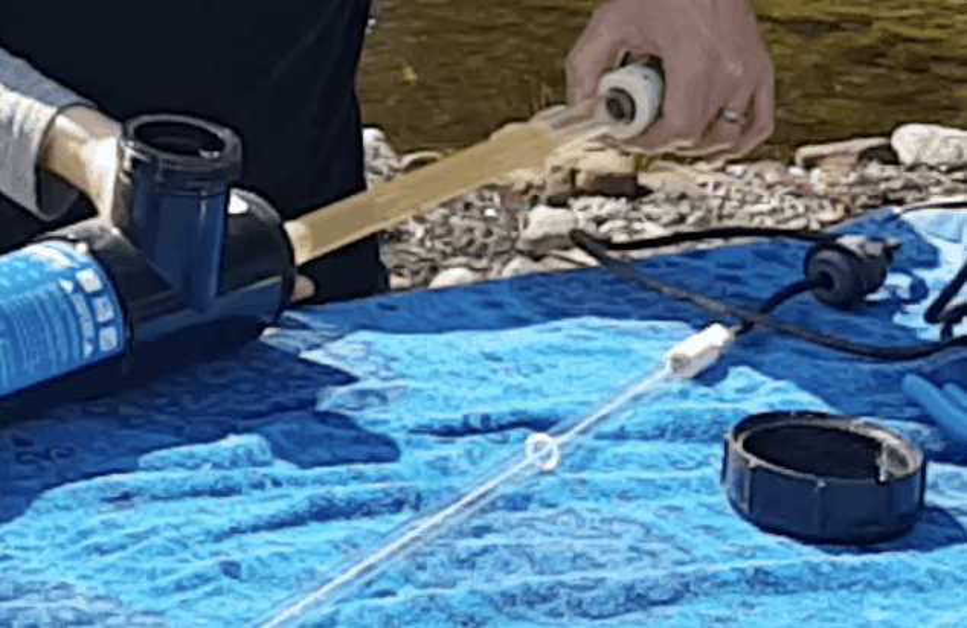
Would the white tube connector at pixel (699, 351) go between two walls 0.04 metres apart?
Yes.

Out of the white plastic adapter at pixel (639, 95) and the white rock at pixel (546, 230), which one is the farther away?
Of the white plastic adapter at pixel (639, 95) and the white rock at pixel (546, 230), the one with the larger depth is the white rock.

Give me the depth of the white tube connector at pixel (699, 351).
From the look of it, the white tube connector at pixel (699, 351) is 1.29 metres from the camera.

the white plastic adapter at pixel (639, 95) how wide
Side to side, the width of the white plastic adapter at pixel (639, 95) is about 0.04 metres.

